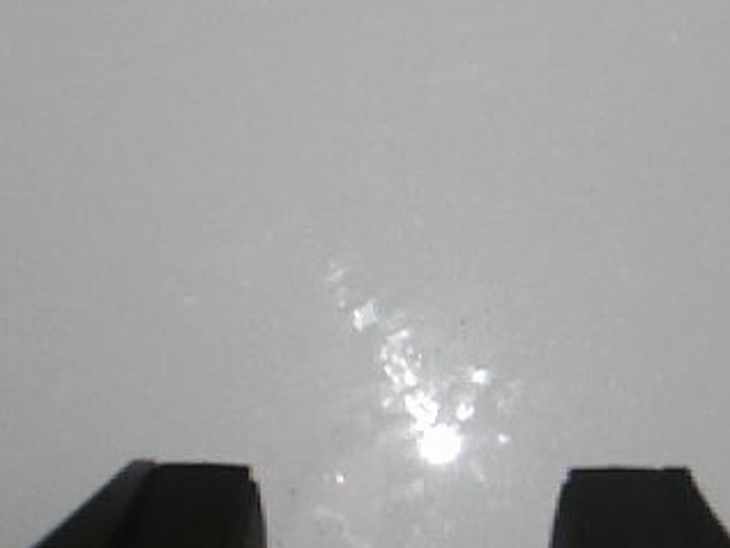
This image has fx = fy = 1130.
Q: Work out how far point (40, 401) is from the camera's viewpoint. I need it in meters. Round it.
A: 0.46 m
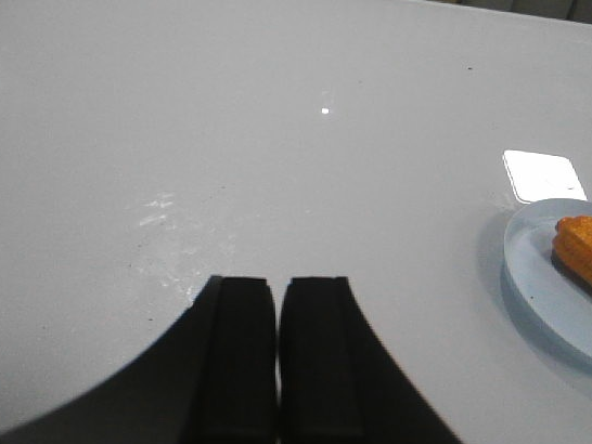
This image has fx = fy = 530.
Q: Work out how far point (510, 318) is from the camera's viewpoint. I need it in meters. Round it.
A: 0.45 m
